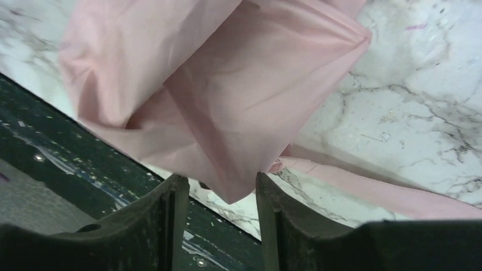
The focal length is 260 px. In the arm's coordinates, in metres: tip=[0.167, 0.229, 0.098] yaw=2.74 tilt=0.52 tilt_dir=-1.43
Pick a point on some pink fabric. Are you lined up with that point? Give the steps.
Pink fabric: at (201, 77)
Spot straight below the gripper: (230, 162)
Gap right in the picture: about -0.029 m
Gap up in the picture: about 0.046 m
Picture right, in the arm's axes = (cos(yaw), sin(yaw)) = (cos(2.74), sin(2.74)) = (-0.920, 0.391)
Picture up, in the arm's axes = (-sin(yaw), cos(yaw)) = (-0.391, -0.920)
Move = gap right * picture right + gap up * picture up = -0.029 * (-0.920, 0.391) + 0.046 * (-0.391, -0.920) = (0.009, -0.054) m
New position = tip + move = (0.167, 0.229) + (0.009, -0.054) = (0.176, 0.175) m
Distance to move = sqrt(0.009^2 + (-0.054)^2) = 0.055 m
Lined up (within 0.02 m)? 0.055 >= 0.02, so no
